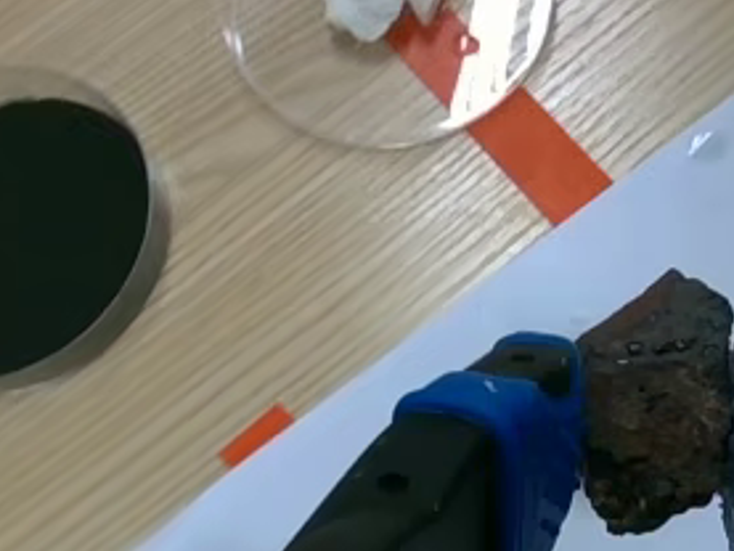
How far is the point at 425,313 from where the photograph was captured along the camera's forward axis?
26.5cm

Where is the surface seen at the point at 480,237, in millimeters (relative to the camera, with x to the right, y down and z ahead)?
(30, -10, 269)

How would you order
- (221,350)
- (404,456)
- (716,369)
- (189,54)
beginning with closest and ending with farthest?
(404,456) → (716,369) → (221,350) → (189,54)

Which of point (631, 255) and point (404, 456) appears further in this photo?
point (631, 255)

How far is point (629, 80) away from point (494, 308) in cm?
7.3

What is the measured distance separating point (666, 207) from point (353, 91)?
91mm

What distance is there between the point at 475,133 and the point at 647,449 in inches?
6.07

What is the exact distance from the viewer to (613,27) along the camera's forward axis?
0.929 ft

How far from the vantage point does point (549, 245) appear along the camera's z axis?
0.866 ft

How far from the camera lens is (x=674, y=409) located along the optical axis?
0.137 m

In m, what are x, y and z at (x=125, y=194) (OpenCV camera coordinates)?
(-0.062, -0.020, 0.288)

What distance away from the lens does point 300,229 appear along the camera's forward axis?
281 mm

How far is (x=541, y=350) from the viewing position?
0.137 metres

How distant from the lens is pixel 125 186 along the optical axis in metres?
0.290

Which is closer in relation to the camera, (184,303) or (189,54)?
(184,303)

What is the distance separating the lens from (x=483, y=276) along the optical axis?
26.5 centimetres

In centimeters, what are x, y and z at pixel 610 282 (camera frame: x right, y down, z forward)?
(6.1, 0.2, 25.7)

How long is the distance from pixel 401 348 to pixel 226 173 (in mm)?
70

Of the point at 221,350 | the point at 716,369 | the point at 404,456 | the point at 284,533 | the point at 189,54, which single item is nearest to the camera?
the point at 404,456

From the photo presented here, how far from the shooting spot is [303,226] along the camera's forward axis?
0.281 m

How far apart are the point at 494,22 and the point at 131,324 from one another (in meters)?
0.126

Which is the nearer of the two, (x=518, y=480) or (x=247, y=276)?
(x=518, y=480)

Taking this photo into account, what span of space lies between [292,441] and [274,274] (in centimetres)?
4.5
